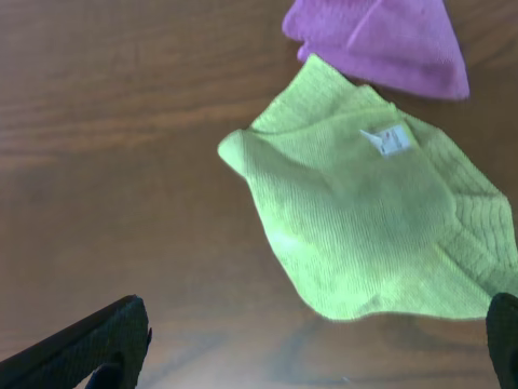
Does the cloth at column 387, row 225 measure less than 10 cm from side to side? no
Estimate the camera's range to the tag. ~28.1 cm
